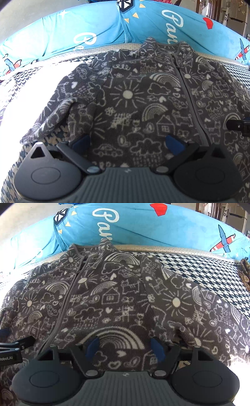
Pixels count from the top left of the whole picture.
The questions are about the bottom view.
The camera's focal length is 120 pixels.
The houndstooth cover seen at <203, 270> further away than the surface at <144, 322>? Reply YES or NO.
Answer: YES
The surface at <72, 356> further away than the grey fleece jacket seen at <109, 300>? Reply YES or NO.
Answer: NO
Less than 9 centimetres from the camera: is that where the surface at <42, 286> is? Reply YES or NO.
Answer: NO
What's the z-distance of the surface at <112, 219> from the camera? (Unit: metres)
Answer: 0.273 metres
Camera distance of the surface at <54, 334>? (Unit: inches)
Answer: 6.0 inches
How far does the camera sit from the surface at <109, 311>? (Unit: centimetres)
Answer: 18.1 centimetres
